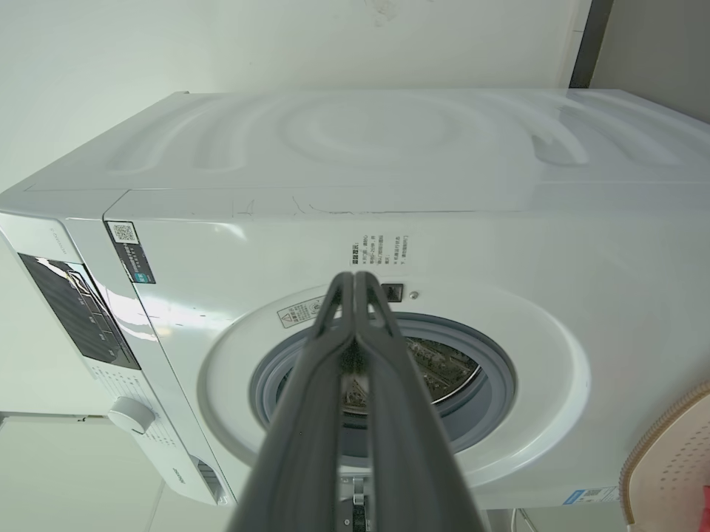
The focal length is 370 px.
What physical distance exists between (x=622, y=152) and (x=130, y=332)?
56.0 centimetres

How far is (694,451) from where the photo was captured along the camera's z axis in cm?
45.1

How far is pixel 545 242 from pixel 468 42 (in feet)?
2.025

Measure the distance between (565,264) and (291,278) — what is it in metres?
0.239

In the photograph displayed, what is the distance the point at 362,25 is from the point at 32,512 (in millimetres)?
1701

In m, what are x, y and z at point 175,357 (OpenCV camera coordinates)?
(-0.195, 0.099, 0.389)

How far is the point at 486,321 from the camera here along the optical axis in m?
0.387

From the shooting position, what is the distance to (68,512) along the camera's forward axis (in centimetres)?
111.2

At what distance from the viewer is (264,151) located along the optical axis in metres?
0.398

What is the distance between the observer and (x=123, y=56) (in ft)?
2.382

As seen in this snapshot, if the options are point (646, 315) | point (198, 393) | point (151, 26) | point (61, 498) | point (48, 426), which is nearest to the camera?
point (646, 315)

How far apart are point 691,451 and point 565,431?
0.153 m

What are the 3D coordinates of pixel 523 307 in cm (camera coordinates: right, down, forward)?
(17.0, 4.2, 37.2)

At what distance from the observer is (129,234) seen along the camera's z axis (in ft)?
0.962

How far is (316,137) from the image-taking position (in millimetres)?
440

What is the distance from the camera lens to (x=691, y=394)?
381 mm

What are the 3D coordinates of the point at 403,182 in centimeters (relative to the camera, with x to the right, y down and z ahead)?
(4.3, -7.7, 33.1)

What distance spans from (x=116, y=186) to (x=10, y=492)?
1.506 metres

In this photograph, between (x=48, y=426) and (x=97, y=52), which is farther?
(x=48, y=426)

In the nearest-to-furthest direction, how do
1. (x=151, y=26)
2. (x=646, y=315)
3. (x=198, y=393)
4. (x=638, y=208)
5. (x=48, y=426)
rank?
1. (x=638, y=208)
2. (x=646, y=315)
3. (x=198, y=393)
4. (x=151, y=26)
5. (x=48, y=426)

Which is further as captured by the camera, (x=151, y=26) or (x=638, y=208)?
(x=151, y=26)

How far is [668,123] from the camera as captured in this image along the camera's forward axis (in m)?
0.494

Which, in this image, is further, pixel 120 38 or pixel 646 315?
pixel 120 38
